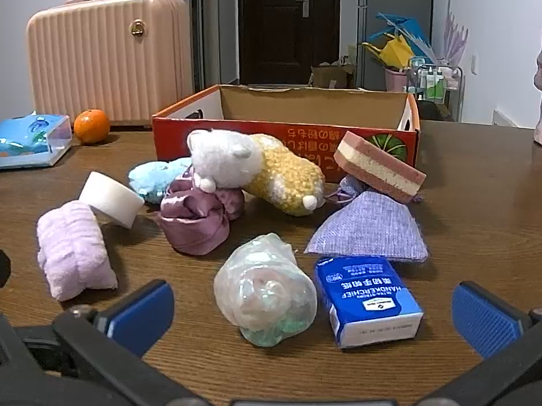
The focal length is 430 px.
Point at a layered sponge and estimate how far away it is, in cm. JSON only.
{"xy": [380, 165], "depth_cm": 37.0}
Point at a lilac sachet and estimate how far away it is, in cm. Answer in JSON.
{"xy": [371, 226], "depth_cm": 34.2}
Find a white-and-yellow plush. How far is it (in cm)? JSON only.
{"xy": [256, 165], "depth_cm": 38.5}
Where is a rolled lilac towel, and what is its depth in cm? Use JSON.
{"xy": [75, 257], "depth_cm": 28.4}
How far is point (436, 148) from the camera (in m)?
0.63
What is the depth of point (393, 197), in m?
0.38
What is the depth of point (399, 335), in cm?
26.2
